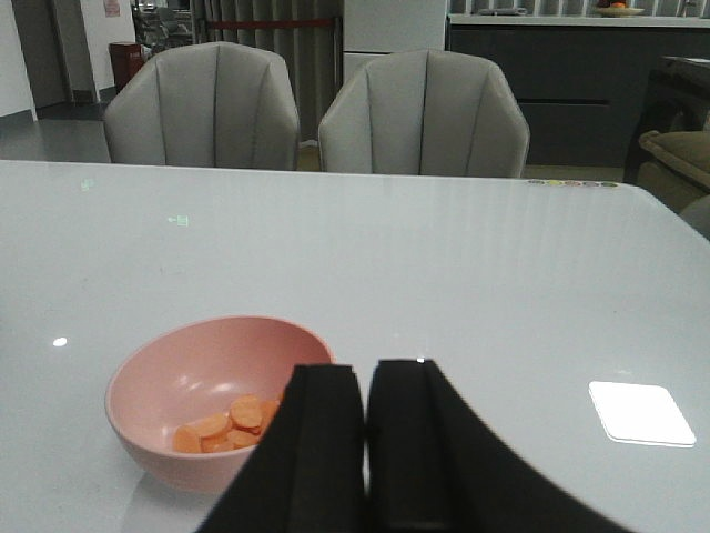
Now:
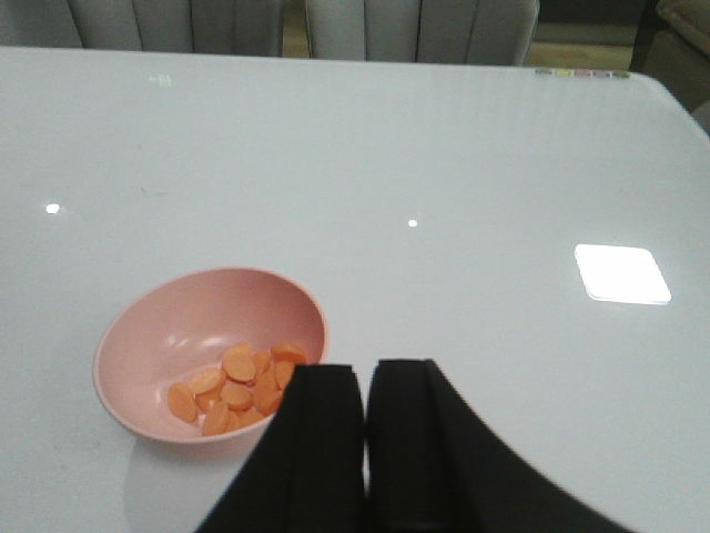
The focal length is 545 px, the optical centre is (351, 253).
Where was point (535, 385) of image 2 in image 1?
[547, 438]
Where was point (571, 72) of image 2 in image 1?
[562, 182]
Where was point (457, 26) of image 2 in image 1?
[455, 152]
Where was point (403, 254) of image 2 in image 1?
[409, 323]
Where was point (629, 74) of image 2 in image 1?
[618, 184]
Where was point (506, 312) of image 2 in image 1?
[514, 373]
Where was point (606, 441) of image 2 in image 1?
[624, 489]
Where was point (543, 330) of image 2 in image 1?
[551, 388]
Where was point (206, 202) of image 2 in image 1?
[221, 279]
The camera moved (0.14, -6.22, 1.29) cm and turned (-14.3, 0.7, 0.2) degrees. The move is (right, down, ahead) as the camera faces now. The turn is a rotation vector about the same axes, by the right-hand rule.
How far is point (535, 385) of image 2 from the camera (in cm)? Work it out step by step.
In image 1: (547, 438)
Lens distortion: small
Without the rotation = (547, 438) rotated by (14.3, -0.7, -0.2) degrees = (530, 294)
Shift in y = 294 - 385 = -91 px
Pixels from centre = 294 - 253 = 41 px
Depth = (focal length * move down - pixels from centre * move ahead) / shift = (545 * (-6.22) - 41 * 1.29) / (-91) = (-3389.9 - 52.89) / (-91) = -3442.79 / (-91) = 37.8 cm
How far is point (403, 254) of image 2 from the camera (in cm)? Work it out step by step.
In image 1: (409, 323)
Lens distortion: small
Without the rotation = (409, 323) rotated by (14.3, -0.7, -0.2) degrees = (402, 186)
Shift in y = 186 - 254 = -68 px
Pixels from centre = 186 - 253 = -67 px
Depth = (focal length * move down - pixels from centre * move ahead) / shift = (545 * (-6.22) - (-67) * 1.29) / (-68) = (-3389.9 - (-86.43)) / (-68) = -3303.47 / (-68) = 48.6 cm
